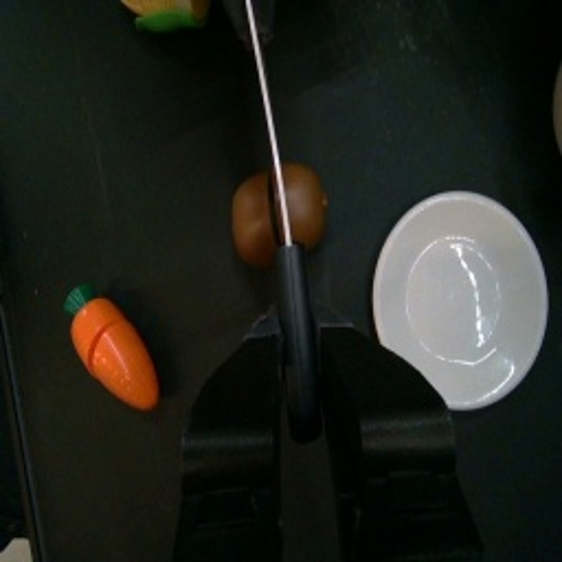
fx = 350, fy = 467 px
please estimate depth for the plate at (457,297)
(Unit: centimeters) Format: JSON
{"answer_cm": 21.3}
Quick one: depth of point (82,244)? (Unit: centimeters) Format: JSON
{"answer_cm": 27.7}
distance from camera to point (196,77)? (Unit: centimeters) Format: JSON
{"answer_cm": 27.0}
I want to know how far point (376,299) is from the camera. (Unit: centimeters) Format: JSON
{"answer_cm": 21.6}
